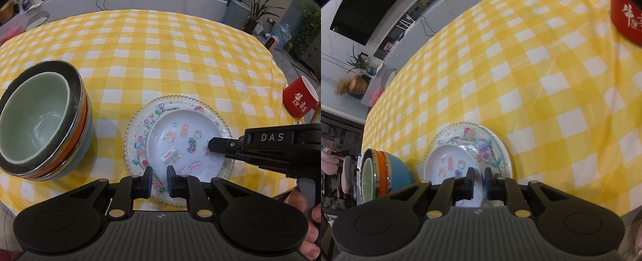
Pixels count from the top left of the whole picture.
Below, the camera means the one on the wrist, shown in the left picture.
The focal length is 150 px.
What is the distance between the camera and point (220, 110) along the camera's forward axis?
0.788 feet

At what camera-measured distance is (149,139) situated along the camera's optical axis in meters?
0.176

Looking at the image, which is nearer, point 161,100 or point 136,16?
point 161,100

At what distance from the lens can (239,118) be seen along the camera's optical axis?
0.788 feet

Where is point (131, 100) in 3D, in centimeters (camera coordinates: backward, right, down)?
(-22.1, -4.5, -5.1)

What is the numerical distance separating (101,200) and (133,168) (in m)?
0.092

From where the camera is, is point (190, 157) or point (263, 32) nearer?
point (190, 157)

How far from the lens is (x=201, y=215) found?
5.7cm

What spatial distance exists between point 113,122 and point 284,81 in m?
0.487

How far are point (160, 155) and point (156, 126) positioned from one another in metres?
0.035

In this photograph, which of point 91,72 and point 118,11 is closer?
point 91,72

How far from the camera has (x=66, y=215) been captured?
5.0 centimetres

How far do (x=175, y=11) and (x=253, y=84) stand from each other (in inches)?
57.86

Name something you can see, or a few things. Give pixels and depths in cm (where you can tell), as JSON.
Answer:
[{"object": "small white dish", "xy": [186, 142], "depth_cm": 17.9}, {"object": "beaded glass plate", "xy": [138, 128]}, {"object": "yellow checked tablecloth", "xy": [170, 60], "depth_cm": 27.2}]

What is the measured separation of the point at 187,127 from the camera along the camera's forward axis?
18.5 centimetres

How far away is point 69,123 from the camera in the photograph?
0.330ft

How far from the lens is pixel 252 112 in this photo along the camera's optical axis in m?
0.252

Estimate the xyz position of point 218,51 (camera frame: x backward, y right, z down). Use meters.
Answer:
(-0.319, 0.145, -0.211)
